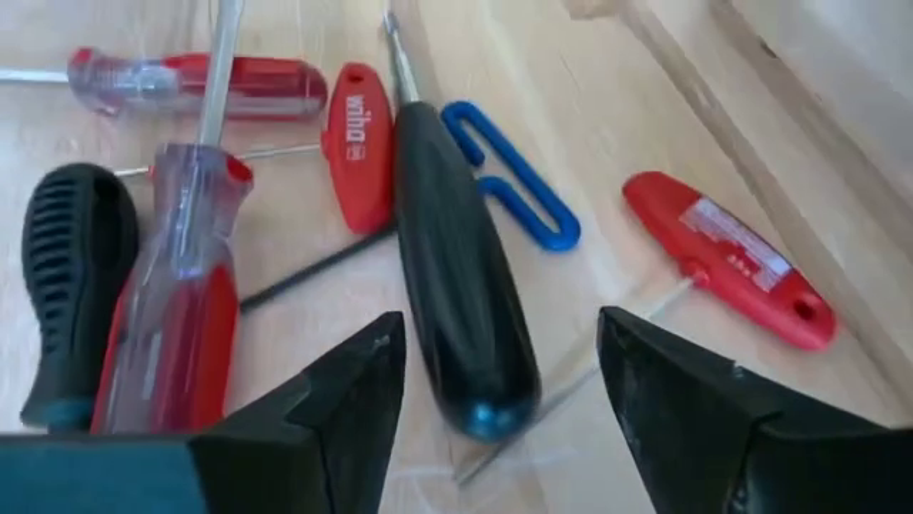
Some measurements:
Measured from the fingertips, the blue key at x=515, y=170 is 8.4 cm away.
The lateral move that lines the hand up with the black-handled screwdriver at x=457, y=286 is 1.0 cm left.
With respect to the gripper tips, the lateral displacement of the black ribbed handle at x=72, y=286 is 11.7 cm left.
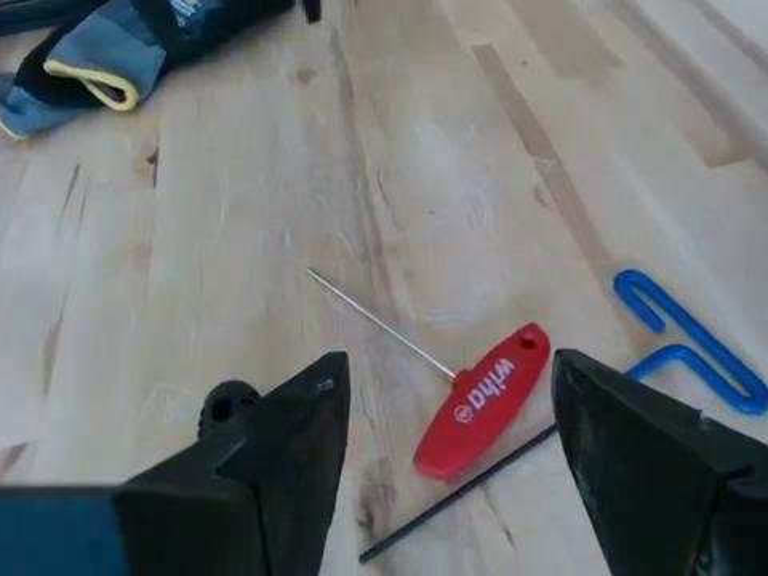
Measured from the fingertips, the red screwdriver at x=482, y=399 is 10.0 cm away.
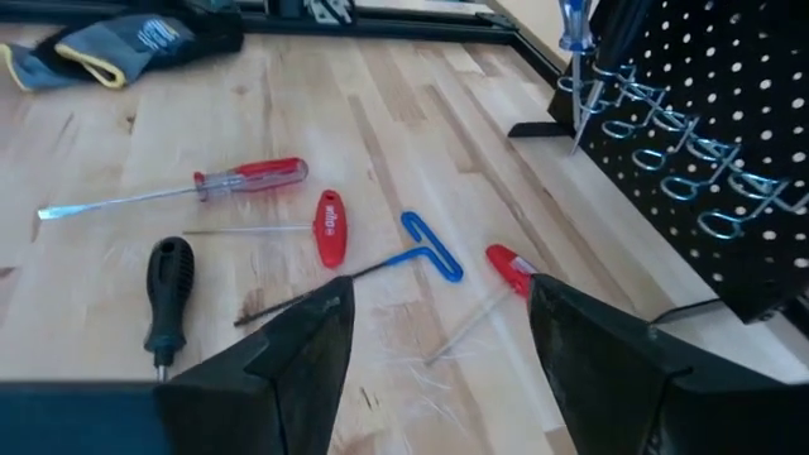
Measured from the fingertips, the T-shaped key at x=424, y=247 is 23.2 cm away.
